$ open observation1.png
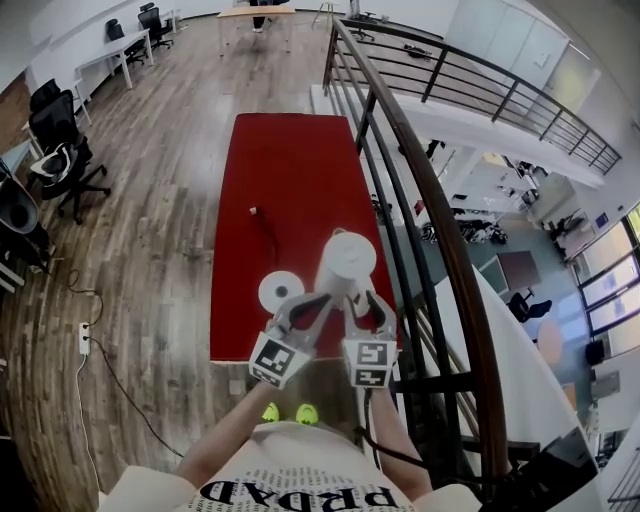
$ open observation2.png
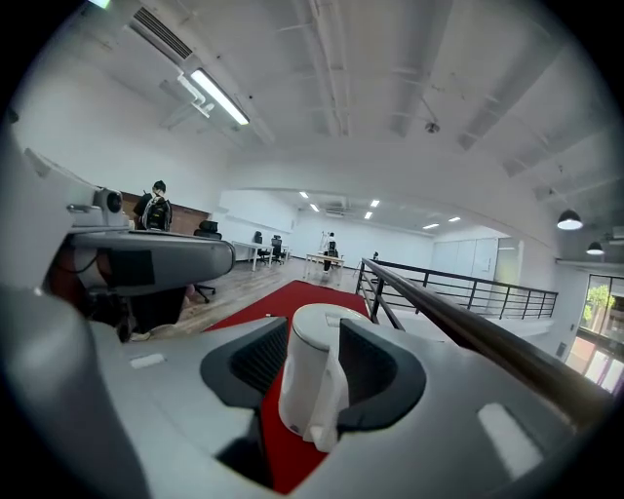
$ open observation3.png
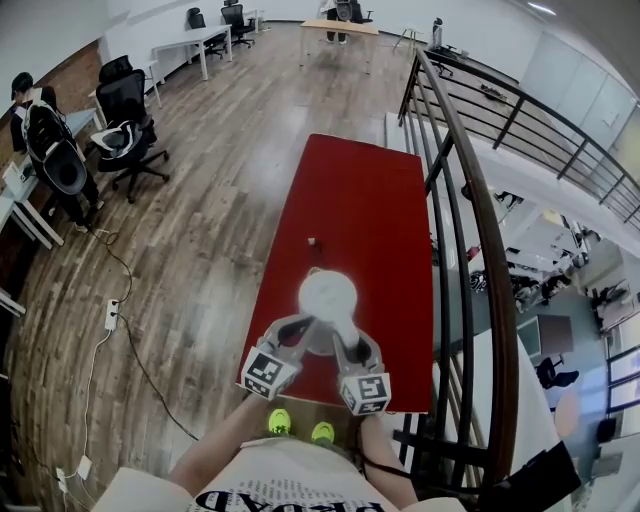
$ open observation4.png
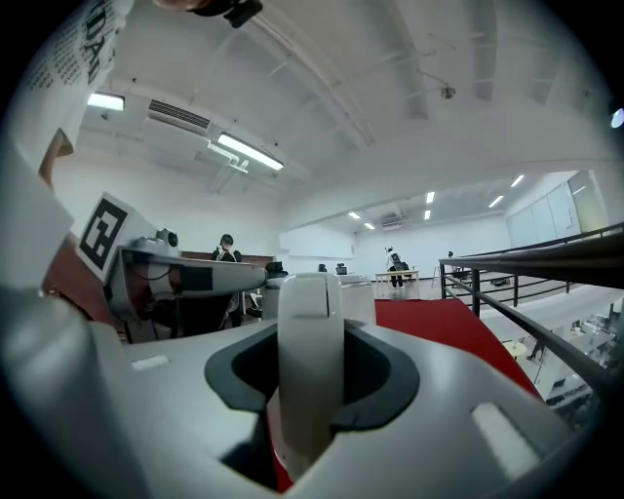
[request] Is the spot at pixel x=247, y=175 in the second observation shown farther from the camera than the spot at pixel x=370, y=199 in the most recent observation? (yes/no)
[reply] yes
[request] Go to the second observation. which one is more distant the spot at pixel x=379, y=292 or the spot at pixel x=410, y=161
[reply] spot at pixel x=410, y=161
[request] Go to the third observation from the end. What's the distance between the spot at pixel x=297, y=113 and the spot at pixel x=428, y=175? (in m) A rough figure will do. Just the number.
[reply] 2.6
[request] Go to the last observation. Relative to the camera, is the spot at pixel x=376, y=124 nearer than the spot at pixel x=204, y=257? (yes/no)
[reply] yes
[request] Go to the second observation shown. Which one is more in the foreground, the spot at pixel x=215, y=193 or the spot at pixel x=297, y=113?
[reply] spot at pixel x=297, y=113
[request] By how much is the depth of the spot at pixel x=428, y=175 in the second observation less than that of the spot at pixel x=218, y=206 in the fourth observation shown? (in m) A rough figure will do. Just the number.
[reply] 0.6
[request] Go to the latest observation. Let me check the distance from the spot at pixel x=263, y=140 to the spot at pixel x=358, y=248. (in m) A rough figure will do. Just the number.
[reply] 5.4
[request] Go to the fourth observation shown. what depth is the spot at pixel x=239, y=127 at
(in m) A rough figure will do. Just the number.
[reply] 1.7
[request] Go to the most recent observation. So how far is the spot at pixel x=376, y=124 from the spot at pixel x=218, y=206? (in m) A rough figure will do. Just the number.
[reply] 3.5
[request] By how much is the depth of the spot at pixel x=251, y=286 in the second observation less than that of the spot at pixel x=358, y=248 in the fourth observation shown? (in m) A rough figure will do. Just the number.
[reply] 3.6
